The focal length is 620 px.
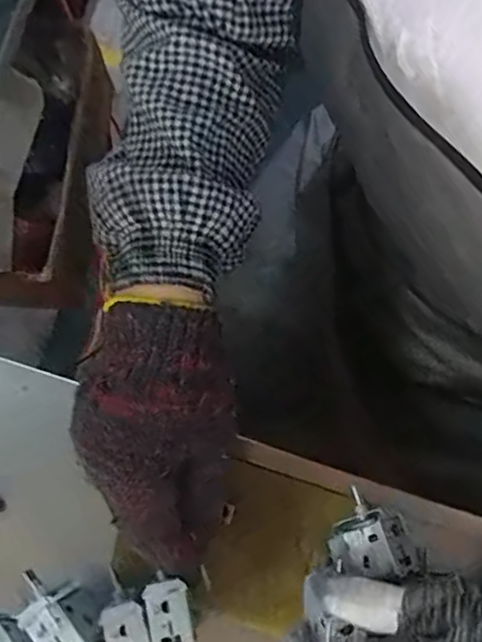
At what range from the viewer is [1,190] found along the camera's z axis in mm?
629

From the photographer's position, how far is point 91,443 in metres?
0.31

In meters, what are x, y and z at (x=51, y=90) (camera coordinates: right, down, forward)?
(-0.185, -0.223, 0.642)

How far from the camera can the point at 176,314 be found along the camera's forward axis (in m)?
0.31

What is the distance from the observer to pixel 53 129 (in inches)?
25.75

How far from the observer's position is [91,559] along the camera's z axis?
0.42 m

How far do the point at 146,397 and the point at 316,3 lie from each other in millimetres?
188

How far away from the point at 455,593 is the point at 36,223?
544mm

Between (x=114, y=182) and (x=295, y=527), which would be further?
(x=295, y=527)

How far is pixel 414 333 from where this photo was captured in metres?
0.45

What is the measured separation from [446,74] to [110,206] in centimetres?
17.3

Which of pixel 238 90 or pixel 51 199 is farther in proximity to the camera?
pixel 51 199

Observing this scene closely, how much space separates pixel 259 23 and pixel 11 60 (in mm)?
349

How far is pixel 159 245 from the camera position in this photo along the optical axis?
1.057 feet

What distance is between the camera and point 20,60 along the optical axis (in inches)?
23.77

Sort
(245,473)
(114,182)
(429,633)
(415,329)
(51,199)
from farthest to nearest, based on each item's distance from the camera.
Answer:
(51,199)
(415,329)
(245,473)
(114,182)
(429,633)

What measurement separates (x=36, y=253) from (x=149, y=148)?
0.36 meters

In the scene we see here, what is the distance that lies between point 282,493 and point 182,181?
20.8 cm

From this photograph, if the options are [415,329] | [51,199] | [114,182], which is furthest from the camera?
[51,199]

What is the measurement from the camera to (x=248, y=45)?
1.109 ft

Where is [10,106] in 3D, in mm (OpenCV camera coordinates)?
(-215, -197, 613)

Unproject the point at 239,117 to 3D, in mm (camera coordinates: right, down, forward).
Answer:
(0, -107, 345)

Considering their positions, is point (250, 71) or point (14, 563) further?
point (14, 563)
